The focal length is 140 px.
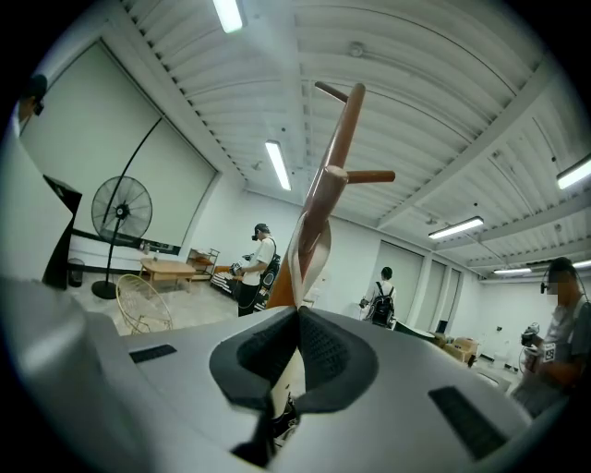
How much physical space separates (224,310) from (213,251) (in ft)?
7.43

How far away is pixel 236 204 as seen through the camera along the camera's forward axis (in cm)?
463.4

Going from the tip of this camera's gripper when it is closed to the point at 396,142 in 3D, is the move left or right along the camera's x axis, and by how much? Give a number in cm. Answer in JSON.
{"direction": "right", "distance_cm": 139.7}

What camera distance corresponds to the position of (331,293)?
393.7 cm

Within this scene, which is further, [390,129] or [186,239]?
[186,239]

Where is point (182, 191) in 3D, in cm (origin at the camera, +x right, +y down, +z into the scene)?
(-290.8, -114.6, 284.6)

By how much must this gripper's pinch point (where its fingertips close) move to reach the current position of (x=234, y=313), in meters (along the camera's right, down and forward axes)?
(-1.426, 1.669, 2.653)

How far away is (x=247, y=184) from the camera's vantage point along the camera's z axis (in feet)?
15.09

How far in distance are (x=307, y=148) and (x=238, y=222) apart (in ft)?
11.13

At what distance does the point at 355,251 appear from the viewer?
4.08 meters

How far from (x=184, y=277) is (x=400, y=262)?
6017 mm

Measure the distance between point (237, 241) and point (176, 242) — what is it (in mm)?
1886

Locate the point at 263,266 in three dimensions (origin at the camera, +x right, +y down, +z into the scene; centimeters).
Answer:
(-47.8, 41.2, 190.1)

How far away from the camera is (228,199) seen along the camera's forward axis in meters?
4.14

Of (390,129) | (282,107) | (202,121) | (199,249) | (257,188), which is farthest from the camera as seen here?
(257,188)

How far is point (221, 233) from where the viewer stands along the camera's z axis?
440.1cm

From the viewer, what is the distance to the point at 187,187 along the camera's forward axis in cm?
295.7

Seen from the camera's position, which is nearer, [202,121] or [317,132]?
[317,132]

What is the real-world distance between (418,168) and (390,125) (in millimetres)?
908

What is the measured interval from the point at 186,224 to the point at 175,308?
2.30m

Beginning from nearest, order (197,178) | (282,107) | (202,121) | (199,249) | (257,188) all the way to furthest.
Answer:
(282,107) < (202,121) < (197,178) < (199,249) < (257,188)

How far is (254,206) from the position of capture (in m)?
4.66

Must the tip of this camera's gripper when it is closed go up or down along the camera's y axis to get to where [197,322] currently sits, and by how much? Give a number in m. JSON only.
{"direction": "down", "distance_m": 1.466}

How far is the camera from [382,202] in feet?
9.88

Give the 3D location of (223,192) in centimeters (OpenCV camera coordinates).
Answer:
(-226.4, -134.8, 383.7)

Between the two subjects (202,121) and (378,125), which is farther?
(202,121)

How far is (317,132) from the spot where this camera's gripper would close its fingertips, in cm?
249.1
